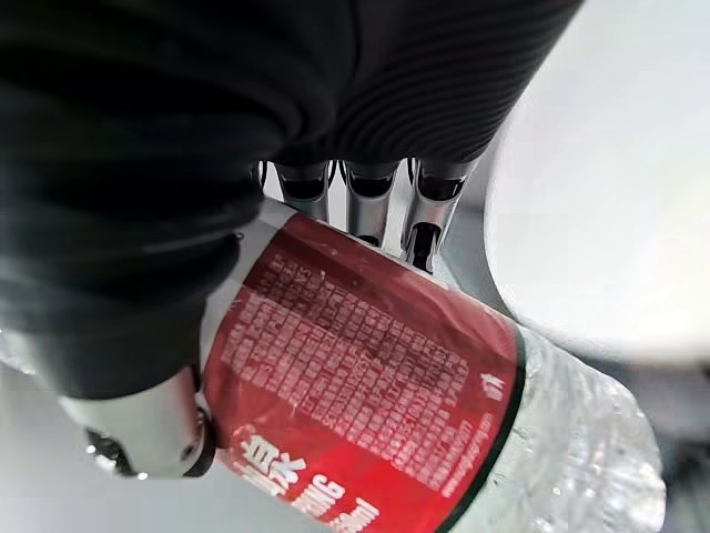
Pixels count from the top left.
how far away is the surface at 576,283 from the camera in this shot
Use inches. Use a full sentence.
The surface at 576,283 has a depth from the camera of 11.8 inches.
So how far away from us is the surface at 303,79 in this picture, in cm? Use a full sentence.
The surface at 303,79 sits 4.8 centimetres from the camera.
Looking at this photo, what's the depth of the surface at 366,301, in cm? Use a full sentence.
Measured from the camera, the surface at 366,301 is 8.7 centimetres away.
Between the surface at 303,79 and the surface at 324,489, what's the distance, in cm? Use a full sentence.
The straight-line distance between the surface at 303,79 and the surface at 324,489 is 8.9 centimetres.
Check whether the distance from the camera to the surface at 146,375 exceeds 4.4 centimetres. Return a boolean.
true
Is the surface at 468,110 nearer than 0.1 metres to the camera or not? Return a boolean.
true
